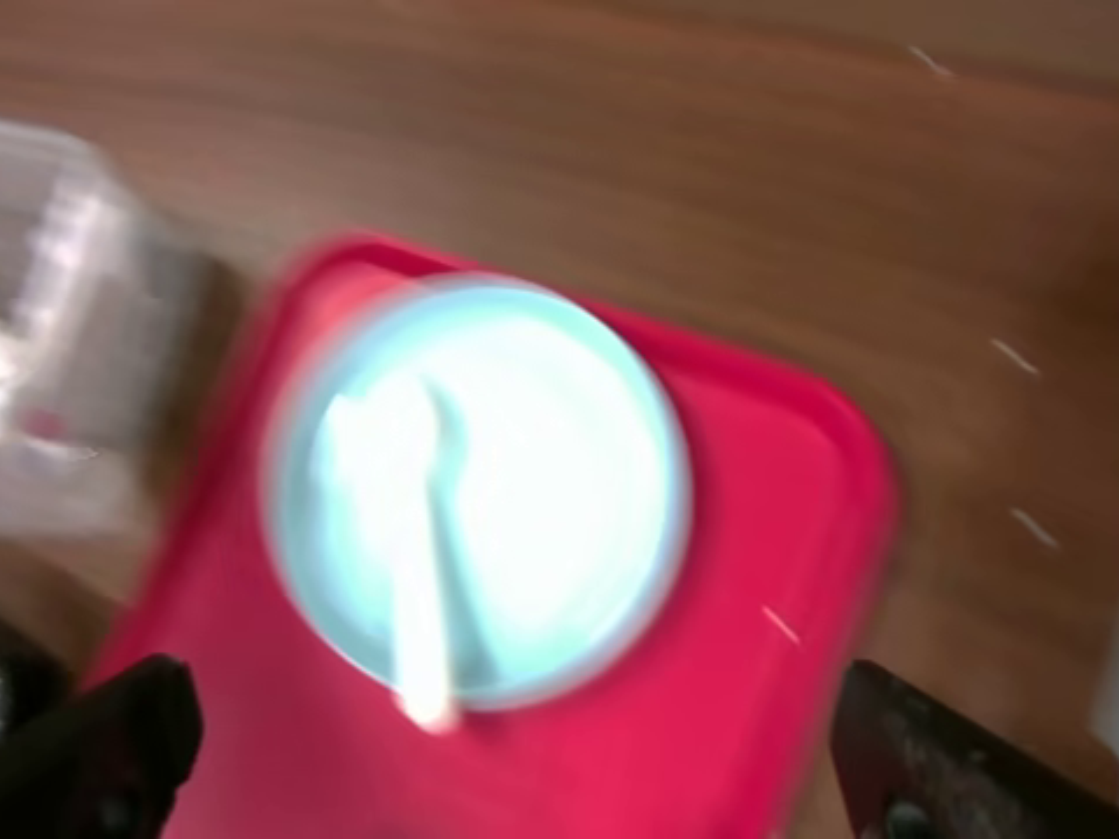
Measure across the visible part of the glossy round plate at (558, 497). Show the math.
Physical size ≈ 18.5 cm
Edges: (329, 644), (626, 347)
Apparent size = sqrt((626 - 329)^2 + (644 - 347)^2) = 420 px
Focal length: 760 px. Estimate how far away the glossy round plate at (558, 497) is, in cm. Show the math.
Depth = focal length * physical size / apparent size = 760 * 18.5 / 420 = 33.5 cm
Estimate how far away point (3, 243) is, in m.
0.45
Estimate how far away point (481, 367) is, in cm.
35.9
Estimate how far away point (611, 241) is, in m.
0.36
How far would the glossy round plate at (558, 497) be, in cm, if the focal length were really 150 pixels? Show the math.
Depth = focal length * physical size / apparent size = 150 * 18.5 / 420 = 6.6 cm
